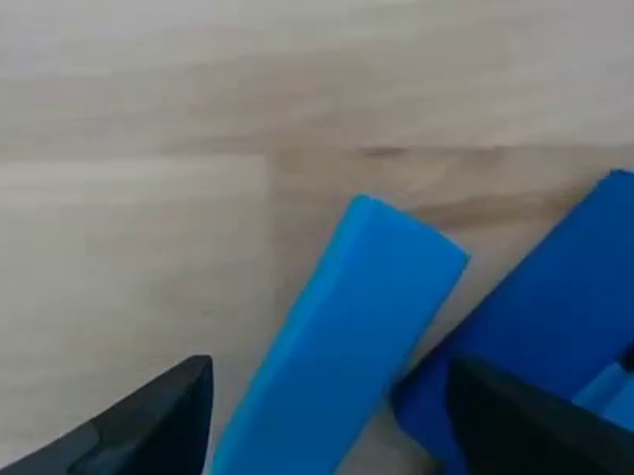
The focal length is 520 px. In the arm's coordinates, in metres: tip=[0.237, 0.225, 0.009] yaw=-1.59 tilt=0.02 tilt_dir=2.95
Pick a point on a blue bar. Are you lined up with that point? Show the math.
Blue bar: at (330, 376)
Going straight down, the gripper lands at: (342, 377)
Error right in the image ≈ -0.002 m
Error up in the image ≈ 0.002 m
Image right, in the arm's axes = (cos(yaw), sin(yaw)) = (cos(-1.59), sin(-1.59)) = (-0.019, -1.000)
Image up, in the arm's axes = (-sin(yaw), cos(yaw)) = (1.000, -0.019)
Move = error right * image right + error up * image up = -0.002 * (-0.019, -1.000) + 0.002 * (1.000, -0.019) = (0.002, 0.002) m
Target = tip + move = (0.237, 0.225) + (0.002, 0.002) = (0.239, 0.227) m
Length of the move = sqrt(0.002^2 + 0.002^2) = 0.003 m
Lined up (within 0.02 m)? 0.003 < 0.02, so yes
